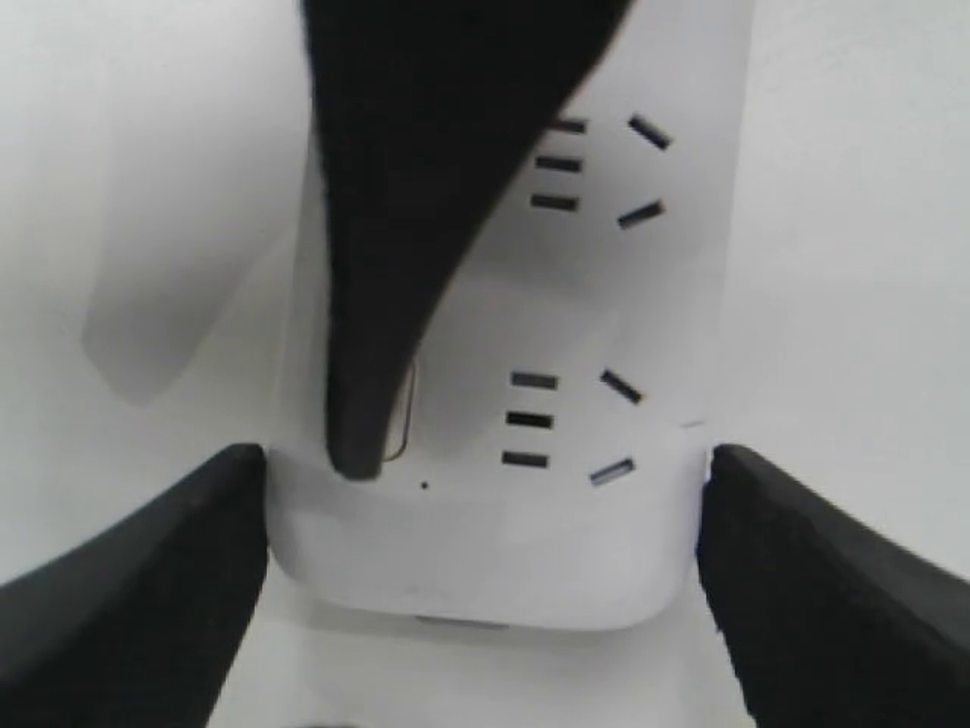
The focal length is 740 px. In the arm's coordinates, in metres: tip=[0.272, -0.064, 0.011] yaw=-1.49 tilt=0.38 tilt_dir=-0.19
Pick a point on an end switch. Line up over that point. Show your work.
End switch: at (405, 426)
Going straight down, the gripper lands at: (492, 529)
Error right in the image ≈ -0.015 m
Error up in the image ≈ 0.016 m
Image right, in the arm's axes = (cos(yaw), sin(yaw)) = (cos(-1.49), sin(-1.49)) = (0.081, -0.997)
Image up, in the arm's axes = (-sin(yaw), cos(yaw)) = (0.997, 0.081)
Move = error right × image right + error up × image up = -0.015 × (0.081, -0.997) + 0.016 × (0.997, 0.081) = (0.015, 0.016) m
Goal = tip + move = (0.272, -0.064) + (0.015, 0.016) = (0.287, -0.048) m
Length of the move = √(0.015² + 0.016²) = 0.022 m
Already lined up (within 0.02 m)? 0.022 ≥ 0.02, so no
